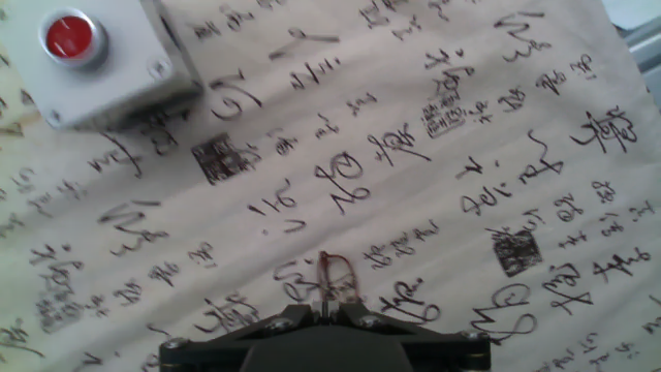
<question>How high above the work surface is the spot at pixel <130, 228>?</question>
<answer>0.0 cm</answer>
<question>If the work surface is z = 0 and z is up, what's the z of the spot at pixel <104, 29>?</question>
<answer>8.0 cm</answer>
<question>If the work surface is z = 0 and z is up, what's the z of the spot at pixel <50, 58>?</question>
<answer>8.2 cm</answer>
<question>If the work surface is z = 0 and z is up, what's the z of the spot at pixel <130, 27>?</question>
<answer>7.9 cm</answer>
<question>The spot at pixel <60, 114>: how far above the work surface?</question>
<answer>7.9 cm</answer>
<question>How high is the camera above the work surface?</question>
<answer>33.4 cm</answer>
